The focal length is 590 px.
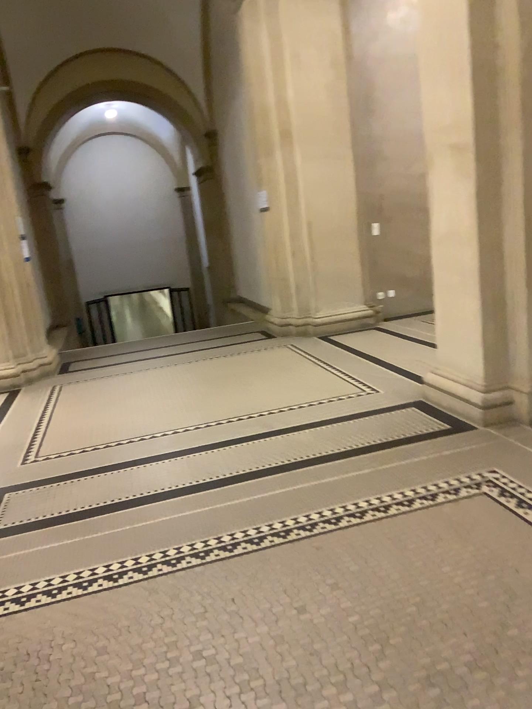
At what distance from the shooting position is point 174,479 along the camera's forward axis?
3447mm

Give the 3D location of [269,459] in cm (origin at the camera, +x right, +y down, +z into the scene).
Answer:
(2, 69, 357)

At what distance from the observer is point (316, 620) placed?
2.07 meters

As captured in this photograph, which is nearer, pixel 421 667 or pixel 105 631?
pixel 421 667

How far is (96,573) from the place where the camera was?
2.53 metres

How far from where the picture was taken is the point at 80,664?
6.55ft

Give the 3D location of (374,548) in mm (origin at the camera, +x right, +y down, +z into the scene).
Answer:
(460, 849, 2467)

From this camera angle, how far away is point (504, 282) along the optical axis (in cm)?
354

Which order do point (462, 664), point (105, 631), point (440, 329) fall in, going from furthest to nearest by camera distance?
1. point (440, 329)
2. point (105, 631)
3. point (462, 664)

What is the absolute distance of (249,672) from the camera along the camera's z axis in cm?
186

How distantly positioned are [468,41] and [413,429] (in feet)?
7.53

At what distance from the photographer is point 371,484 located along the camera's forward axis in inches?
121

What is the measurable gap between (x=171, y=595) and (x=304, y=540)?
63 centimetres

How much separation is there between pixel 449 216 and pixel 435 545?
2.14 m

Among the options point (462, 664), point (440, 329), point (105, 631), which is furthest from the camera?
point (440, 329)

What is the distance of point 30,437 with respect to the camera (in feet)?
14.4

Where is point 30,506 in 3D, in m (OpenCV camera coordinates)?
(-1.31, 0.89, 3.27)

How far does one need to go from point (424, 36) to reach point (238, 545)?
3.16 meters

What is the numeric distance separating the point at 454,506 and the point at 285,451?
1.20m

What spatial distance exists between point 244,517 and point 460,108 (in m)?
2.63

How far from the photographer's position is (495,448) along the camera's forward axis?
3.28 meters

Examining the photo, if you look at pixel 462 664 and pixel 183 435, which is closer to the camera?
pixel 462 664
